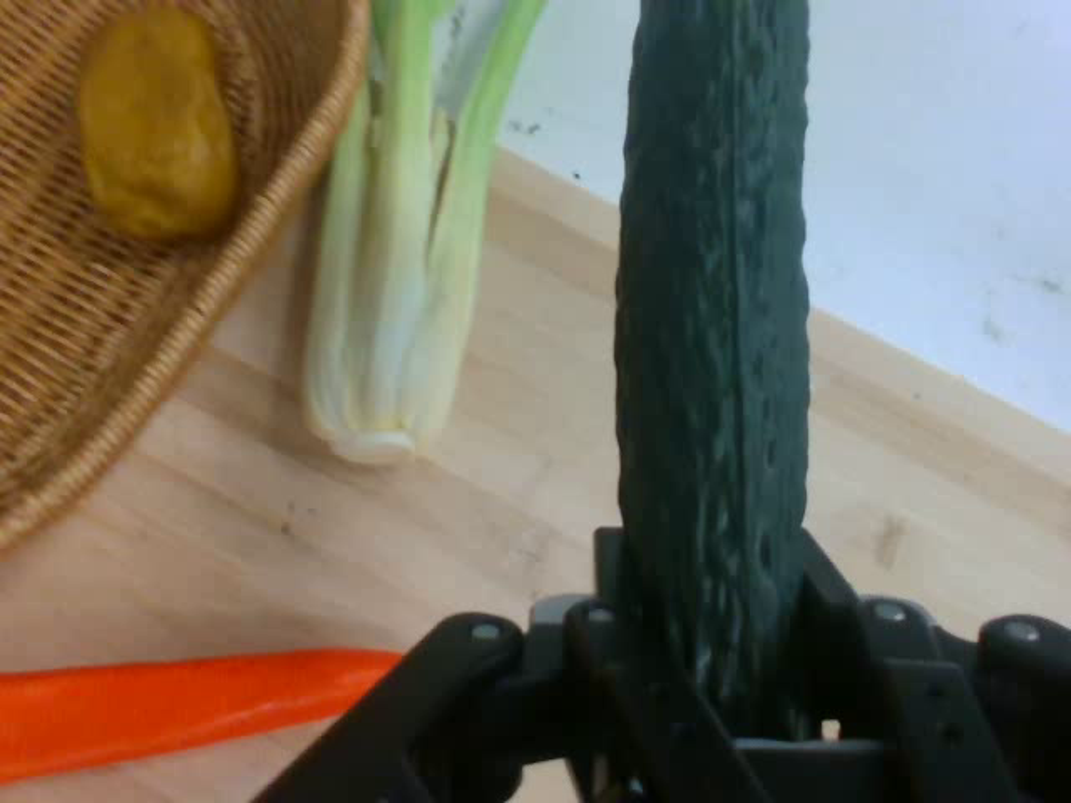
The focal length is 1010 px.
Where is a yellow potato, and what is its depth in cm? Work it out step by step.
Location: (158, 126)
Endpoints: (80, 133), (232, 113)
Span in the image = √((232 − 80)² + (133 − 113)²) = 153 px
True span ≈ 5.1 cm
Distance from the camera = focal length × true span / span in the image = 1010 × 5.1 / 153 = 33.7 cm
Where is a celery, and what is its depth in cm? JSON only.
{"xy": [410, 285], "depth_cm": 36.2}
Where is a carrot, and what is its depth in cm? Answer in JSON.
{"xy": [183, 711], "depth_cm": 33.0}
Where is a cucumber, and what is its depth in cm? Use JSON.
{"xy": [713, 335], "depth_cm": 14.7}
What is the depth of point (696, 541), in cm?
14.3
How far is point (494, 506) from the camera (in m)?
0.382
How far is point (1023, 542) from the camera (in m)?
0.409
